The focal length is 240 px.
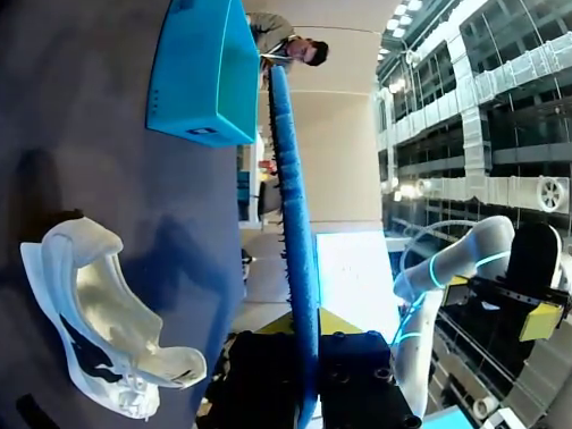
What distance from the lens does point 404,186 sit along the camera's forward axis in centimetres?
669.1

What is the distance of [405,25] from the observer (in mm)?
4364

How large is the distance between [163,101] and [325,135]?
7.420 feet

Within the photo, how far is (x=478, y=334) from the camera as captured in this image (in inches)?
147.81

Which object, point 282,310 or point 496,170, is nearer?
point 282,310

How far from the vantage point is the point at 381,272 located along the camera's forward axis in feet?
6.27

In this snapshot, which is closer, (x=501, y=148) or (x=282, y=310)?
(x=282, y=310)

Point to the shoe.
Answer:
[98,325]

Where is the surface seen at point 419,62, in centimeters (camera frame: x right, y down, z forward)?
(361.1, -433.0, 499.1)

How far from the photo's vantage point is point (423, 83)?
17.045 ft

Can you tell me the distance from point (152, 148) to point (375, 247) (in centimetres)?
200.3

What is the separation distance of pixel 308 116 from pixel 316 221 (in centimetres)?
113.8

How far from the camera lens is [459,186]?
4507 mm

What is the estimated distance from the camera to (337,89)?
7.937 ft

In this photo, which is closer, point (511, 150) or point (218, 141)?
point (218, 141)

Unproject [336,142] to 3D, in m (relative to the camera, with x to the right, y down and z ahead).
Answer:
(0.522, -0.764, 2.416)

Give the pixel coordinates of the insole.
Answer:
[297,257]

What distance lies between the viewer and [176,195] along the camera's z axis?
494mm

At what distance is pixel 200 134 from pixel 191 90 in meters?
0.15
